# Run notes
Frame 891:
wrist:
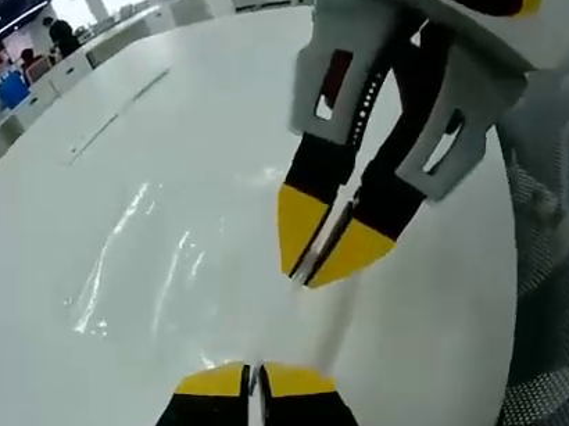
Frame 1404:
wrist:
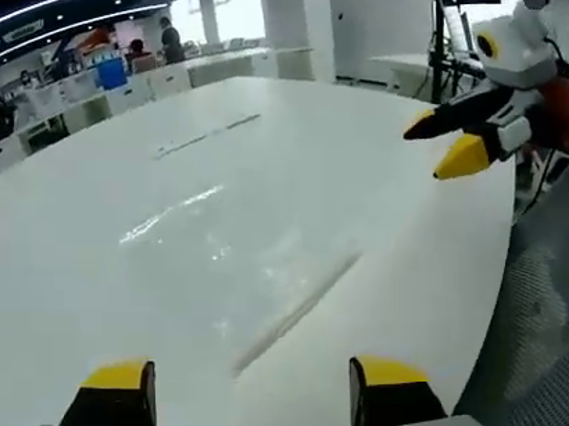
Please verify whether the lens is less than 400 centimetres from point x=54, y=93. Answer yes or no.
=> yes
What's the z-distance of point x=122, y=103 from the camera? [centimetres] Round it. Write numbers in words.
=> two hundred five centimetres
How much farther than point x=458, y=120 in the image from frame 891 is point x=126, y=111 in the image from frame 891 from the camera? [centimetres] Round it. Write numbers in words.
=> thirty-six centimetres
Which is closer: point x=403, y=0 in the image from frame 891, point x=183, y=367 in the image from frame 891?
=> point x=403, y=0 in the image from frame 891
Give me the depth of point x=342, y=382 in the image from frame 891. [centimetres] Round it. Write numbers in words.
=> fourteen centimetres
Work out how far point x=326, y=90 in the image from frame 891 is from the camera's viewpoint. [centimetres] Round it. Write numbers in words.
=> ten centimetres
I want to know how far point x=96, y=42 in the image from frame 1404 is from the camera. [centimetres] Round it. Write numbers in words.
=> four hundred thirty-four centimetres
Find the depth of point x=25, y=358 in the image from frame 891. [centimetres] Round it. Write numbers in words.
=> seventeen centimetres
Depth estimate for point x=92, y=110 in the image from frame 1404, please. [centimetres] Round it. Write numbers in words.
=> two hundred twenty-nine centimetres
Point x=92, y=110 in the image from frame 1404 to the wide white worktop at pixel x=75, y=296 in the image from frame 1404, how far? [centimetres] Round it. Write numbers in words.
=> two hundred eighty-three centimetres
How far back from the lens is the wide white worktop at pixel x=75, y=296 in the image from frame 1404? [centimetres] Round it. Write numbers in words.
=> twenty-five centimetres
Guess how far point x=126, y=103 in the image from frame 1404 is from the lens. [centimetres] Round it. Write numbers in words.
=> two hundred seven centimetres
